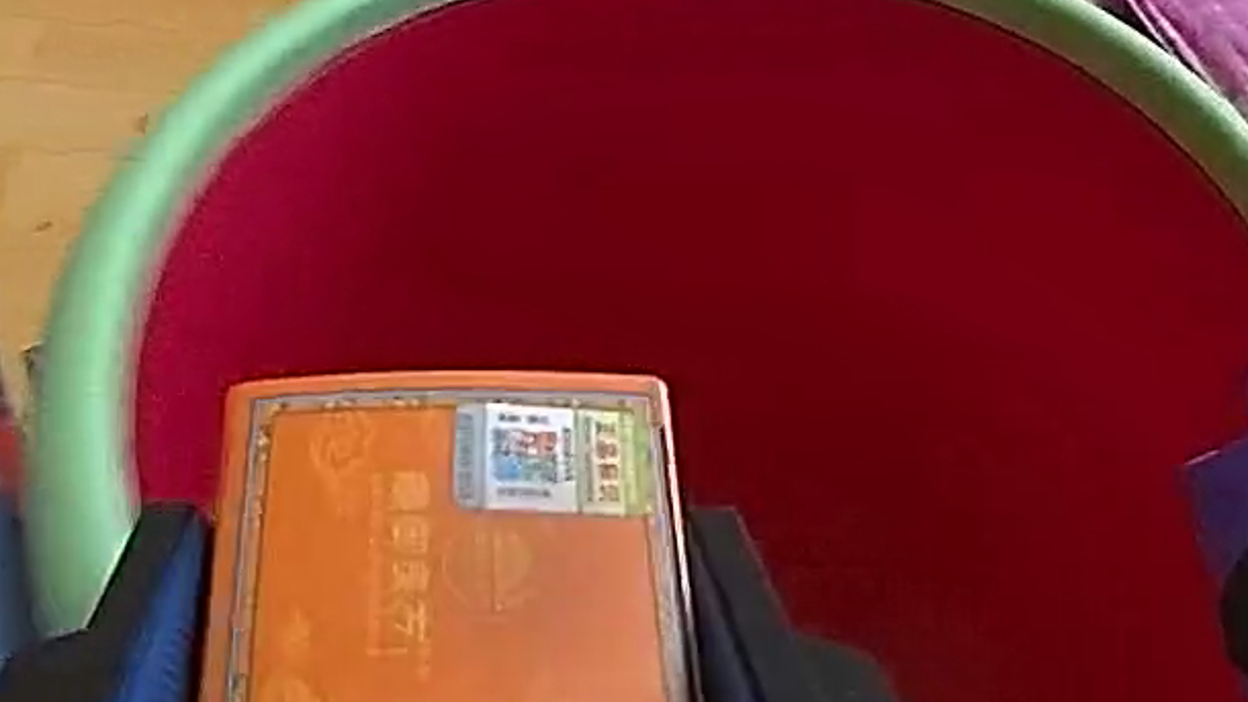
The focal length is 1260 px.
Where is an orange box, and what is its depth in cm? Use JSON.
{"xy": [444, 655], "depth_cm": 10.0}
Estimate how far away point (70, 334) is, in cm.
17.7
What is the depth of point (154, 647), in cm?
9.5
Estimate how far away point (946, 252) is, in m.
0.292
